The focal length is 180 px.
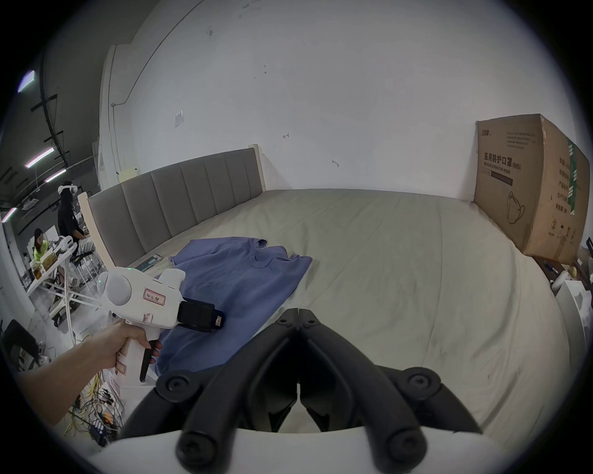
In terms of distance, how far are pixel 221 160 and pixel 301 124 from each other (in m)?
0.567

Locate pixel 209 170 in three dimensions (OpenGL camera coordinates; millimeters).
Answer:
(-495, 384, -882)

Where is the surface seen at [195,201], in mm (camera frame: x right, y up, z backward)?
(-538, 195, -834)

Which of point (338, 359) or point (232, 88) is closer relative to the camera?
point (338, 359)

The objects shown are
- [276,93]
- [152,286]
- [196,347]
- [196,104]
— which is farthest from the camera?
[196,104]

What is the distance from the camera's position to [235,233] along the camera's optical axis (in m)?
0.657

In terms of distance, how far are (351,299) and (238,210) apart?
0.816m

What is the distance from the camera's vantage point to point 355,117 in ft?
2.778

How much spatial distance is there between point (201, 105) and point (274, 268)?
1.834 metres

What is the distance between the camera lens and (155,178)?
60.6 cm

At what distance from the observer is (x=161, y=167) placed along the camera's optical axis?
206.3 cm

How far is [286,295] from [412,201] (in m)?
0.782

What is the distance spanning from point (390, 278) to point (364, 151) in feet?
2.859

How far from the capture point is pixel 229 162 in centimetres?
100.1

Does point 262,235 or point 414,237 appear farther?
point 262,235

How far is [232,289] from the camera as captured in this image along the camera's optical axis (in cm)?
36.4

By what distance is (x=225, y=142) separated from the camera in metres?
1.346

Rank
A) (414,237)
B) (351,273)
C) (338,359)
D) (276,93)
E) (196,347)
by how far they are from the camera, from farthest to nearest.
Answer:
(276,93), (414,237), (351,273), (196,347), (338,359)

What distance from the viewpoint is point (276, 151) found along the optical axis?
1189 mm

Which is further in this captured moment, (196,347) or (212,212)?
(212,212)

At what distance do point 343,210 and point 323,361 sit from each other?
698 millimetres

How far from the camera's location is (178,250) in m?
0.597

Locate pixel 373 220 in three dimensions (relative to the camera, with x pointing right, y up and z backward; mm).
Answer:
(281, 61, -599)
